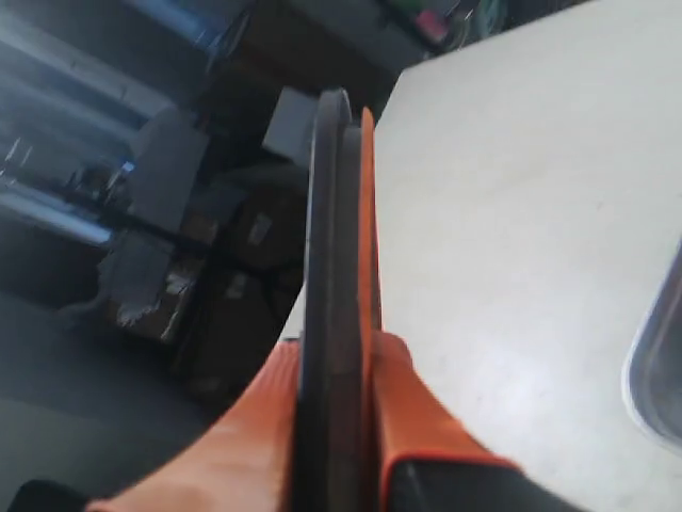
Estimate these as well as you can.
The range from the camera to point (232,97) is 2.0 m.
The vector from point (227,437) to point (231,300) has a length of 1.9 m.
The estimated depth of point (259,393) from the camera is 0.1 m.
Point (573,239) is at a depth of 0.5 m.
